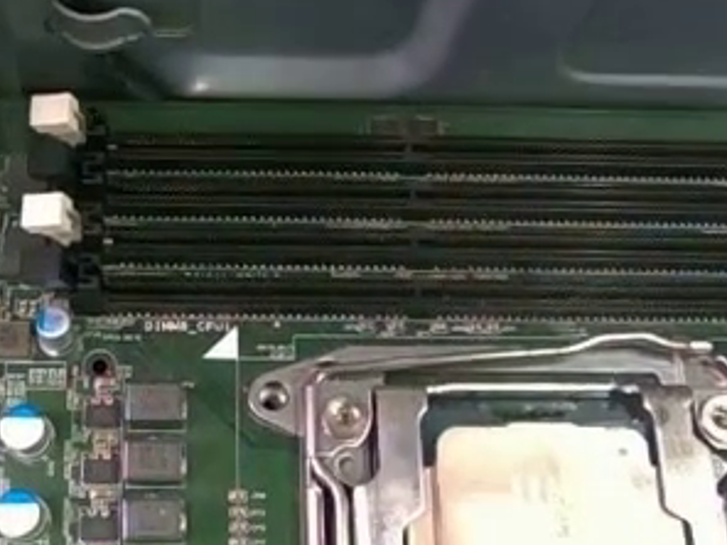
**Identify whichever of the surface at (539, 170) and the surface at (23, 340) lies farther from the camera.**
The surface at (539, 170) is the farther one.

**Find the distance between the surface at (229, 494) and the camera.**
Approximately 6.8in.

**Could you work out the distance between the surface at (23, 340) and the surface at (455, 364)?**
About 3.2in, straight-line.

